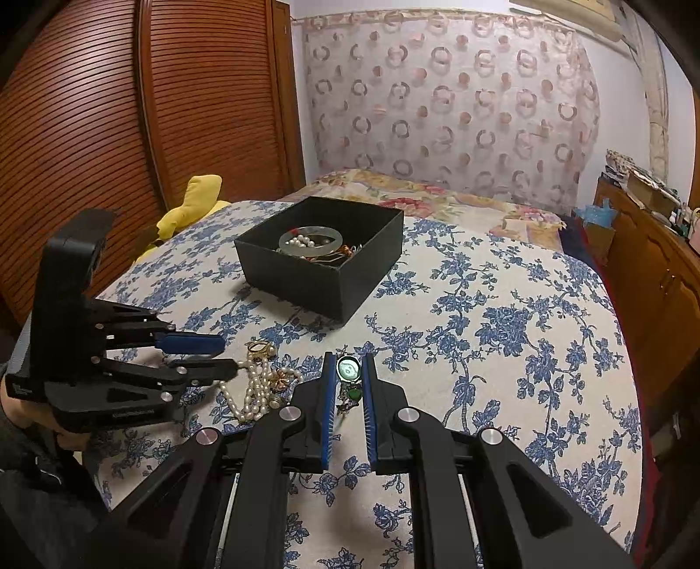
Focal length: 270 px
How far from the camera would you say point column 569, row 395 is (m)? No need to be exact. About 0.15 meters
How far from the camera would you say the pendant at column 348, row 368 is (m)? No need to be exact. About 0.11 meters
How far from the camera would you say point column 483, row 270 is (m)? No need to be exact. About 0.28 meters
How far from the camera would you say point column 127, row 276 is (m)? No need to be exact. About 0.33 meters
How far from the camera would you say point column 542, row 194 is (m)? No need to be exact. About 1.53 meters
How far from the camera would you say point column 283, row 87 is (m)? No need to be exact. About 1.05 meters
